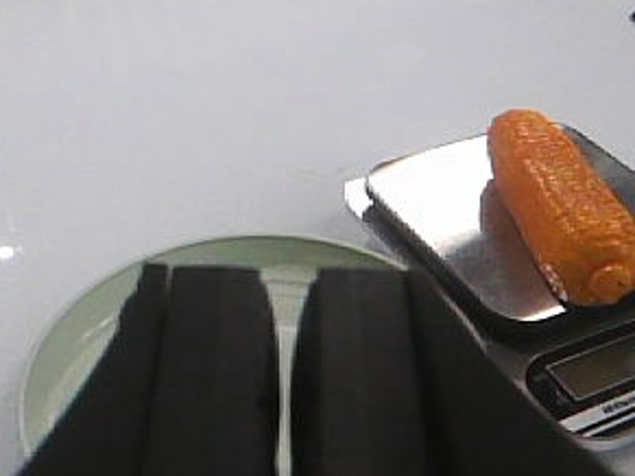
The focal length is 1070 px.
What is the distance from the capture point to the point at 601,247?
1.511 ft

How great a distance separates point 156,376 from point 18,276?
0.481 m

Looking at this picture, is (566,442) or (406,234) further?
(406,234)

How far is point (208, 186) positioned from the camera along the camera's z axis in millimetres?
623

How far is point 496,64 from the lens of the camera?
0.751m

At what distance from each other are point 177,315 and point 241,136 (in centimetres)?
56.9

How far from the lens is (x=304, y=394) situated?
10.1cm

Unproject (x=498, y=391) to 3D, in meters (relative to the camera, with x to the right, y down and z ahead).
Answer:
(0.015, 0.013, 0.093)

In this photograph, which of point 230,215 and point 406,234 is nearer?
point 406,234

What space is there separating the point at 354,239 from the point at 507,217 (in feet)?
0.290

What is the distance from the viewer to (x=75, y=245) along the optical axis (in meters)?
0.576

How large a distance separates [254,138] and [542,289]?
23.6cm

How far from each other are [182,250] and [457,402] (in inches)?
17.48

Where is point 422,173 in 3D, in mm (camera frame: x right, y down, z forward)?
(55, -34, 567)

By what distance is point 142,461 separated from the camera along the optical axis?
0.085m

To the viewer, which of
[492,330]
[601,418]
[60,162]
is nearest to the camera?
[601,418]

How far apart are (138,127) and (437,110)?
195 mm

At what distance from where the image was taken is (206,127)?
678mm

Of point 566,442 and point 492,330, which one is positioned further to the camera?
point 492,330

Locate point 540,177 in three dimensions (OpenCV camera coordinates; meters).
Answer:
(0.104, -0.028, 0.502)

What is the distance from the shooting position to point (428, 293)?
4.44 inches

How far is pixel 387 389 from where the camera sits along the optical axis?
0.323ft

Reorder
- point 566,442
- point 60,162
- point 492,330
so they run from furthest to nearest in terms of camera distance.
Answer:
point 60,162 → point 492,330 → point 566,442
